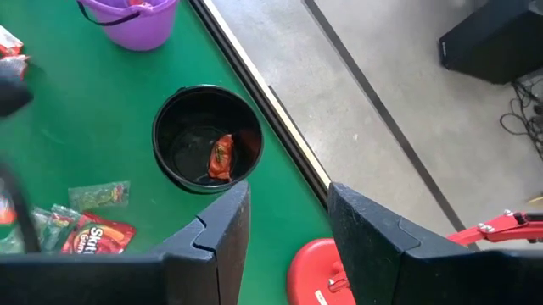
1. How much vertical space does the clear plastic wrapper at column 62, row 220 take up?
15 mm.
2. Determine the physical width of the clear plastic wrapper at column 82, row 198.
34 mm.
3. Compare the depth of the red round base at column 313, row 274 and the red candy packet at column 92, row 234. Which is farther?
The red round base.
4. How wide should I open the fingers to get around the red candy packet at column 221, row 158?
34 mm.
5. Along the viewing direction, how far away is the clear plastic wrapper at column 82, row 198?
404 mm.
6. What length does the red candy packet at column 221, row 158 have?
70 mm.
